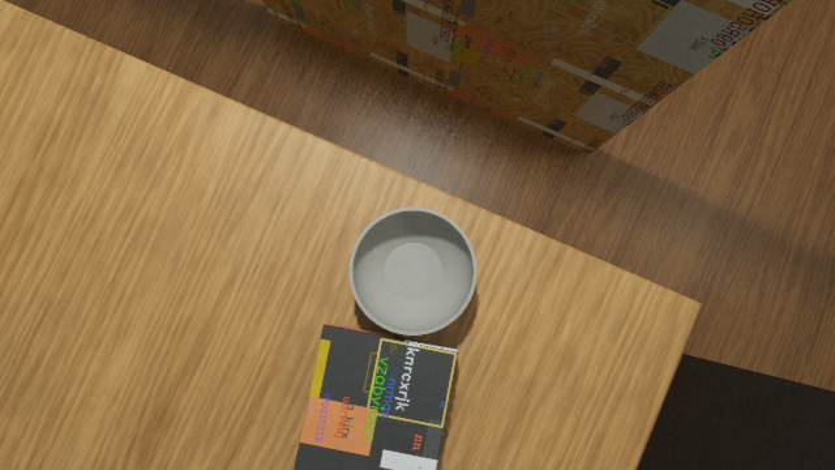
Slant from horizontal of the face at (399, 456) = 0°
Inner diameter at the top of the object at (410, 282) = 0.090 metres
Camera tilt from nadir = 5°
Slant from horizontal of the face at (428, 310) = 38°
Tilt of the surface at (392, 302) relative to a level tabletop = 33°
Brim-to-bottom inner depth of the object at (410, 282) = 0.034 metres
